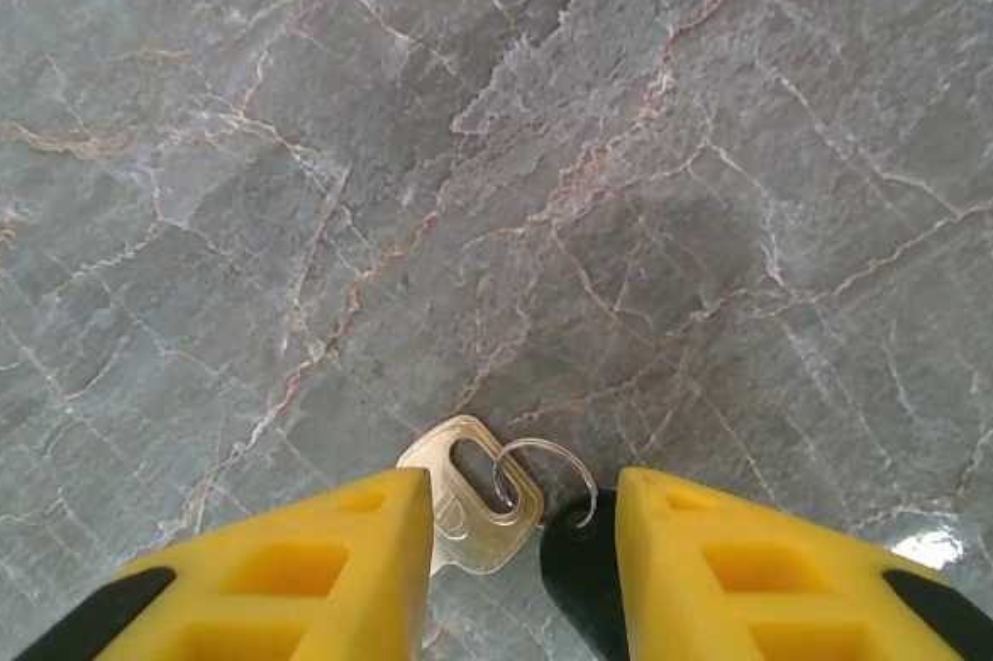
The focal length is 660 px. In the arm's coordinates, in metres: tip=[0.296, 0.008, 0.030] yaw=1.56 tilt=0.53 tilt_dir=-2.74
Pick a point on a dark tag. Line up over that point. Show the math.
Dark tag: pixel (576, 578)
Going straight down, the gripper lands at: (550, 461)
Offset right in the image ≈ 0.005 m
Offset up in the image ≈ -0.019 m
Image right, in the arm's axes = (cos(yaw), sin(yaw)) = (cos(1.56), sin(1.56)) = (0.011, 1.000)
Image up, in the arm's axes = (-sin(yaw), cos(yaw)) = (-1.000, 0.011)
Move = offset right * image right + offset up * image up = 0.005 * (0.011, 1.000) + (-0.019) * (-1.000, 0.011) = (0.019, 0.005) m
Goal = tip + move = (0.296, 0.008) + (0.019, 0.005) = (0.315, 0.013) m
Distance to move = sqrt(0.019^2 + 0.005^2) = 0.01965 m
Lined up already (within 0.02 m)? 0.01965 < 0.02, so yes
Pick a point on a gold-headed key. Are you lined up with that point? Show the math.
Gold-headed key: pixel (456, 502)
Going straight down, the gripper lands at: (550, 461)
Offset right in the image ≈ -0.016 m
Offset up in the image ≈ -0.008 m
Image right, in the arm's axes = (cos(yaw), sin(yaw)) = (cos(1.56), sin(1.56)) = (0.011, 1.000)
Image up, in the arm's axes = (-sin(yaw), cos(yaw)) = (-1.000, 0.011)
Move = offset right * image right + offset up * image up = -0.016 * (0.011, 1.000) + (-0.008) * (-1.000, 0.011) = (0.008, -0.016) m
Goal = tip + move = (0.296, 0.008) + (0.008, -0.016) = (0.304, -0.008) m
Distance to move = sqrt(0.008^2 + (-0.016)^2) = 0.018 m
Lined up (within 0.02 m)? 0.018 < 0.02, so yes
